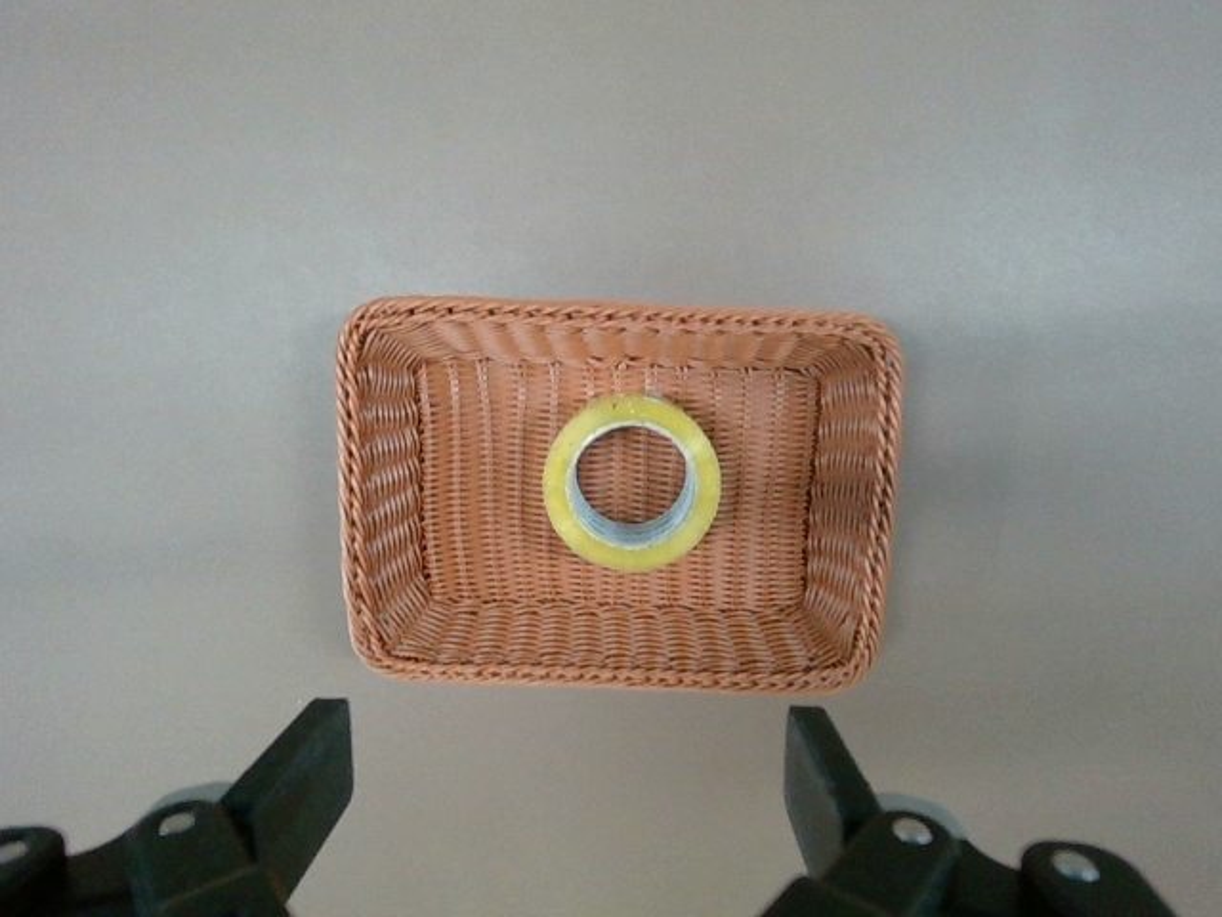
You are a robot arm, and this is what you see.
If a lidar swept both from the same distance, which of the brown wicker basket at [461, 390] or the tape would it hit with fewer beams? The tape.
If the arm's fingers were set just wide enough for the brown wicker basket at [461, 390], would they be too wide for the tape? Yes.
